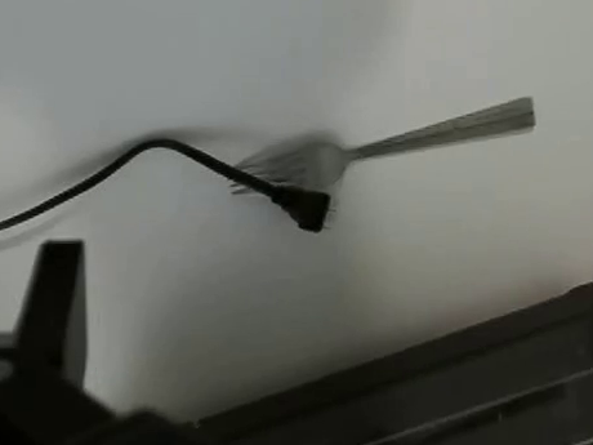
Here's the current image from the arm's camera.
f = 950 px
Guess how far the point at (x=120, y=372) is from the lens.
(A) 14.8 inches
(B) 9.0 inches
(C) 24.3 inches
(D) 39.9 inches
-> C
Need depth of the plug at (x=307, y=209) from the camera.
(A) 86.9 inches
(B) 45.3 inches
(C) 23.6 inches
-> C
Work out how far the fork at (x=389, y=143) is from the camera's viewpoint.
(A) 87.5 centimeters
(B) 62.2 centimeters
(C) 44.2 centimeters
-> B
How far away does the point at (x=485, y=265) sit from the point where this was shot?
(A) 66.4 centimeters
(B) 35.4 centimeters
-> A
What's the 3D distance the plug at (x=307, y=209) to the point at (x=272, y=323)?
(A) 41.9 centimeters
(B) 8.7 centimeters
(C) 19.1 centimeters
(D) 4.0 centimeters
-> B
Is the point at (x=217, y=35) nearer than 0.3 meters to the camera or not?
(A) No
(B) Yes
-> A
